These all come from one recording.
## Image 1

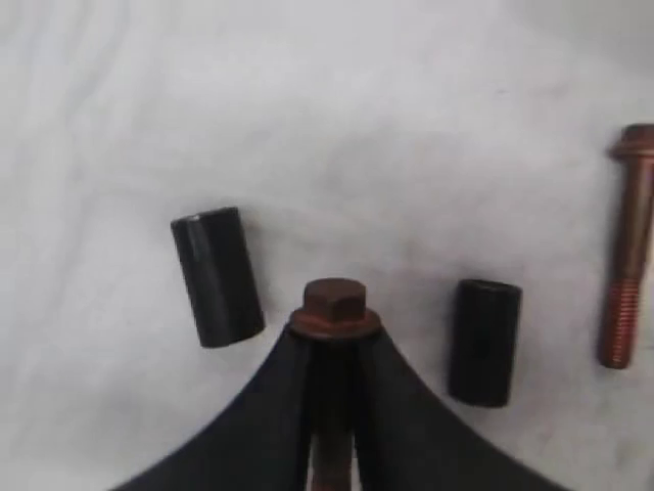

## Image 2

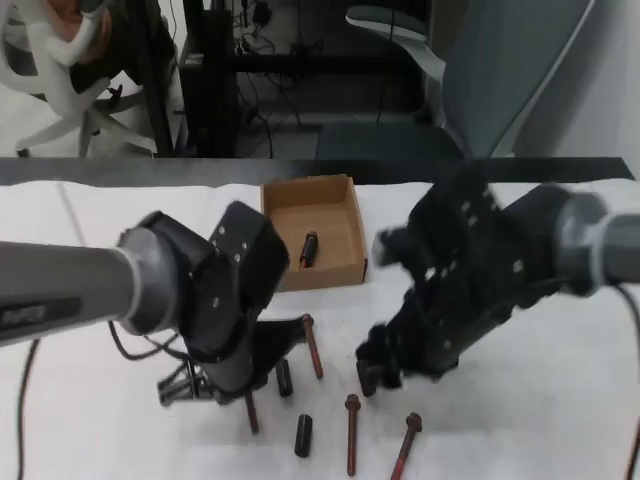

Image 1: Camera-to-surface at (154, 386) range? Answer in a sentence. The surface at (154, 386) has a depth from the camera of 14.6 cm.
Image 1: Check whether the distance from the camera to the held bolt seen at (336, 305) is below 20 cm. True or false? true
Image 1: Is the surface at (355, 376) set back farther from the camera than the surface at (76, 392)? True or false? false
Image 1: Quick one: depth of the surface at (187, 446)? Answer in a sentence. The surface at (187, 446) lies at roughly 6.9 cm from the camera.
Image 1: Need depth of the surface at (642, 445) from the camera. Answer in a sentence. The estimated depth of the surface at (642, 445) from the camera is 17.0 cm.
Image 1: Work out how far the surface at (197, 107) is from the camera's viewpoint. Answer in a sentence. From the lens, the surface at (197, 107) is about 14.3 cm away.
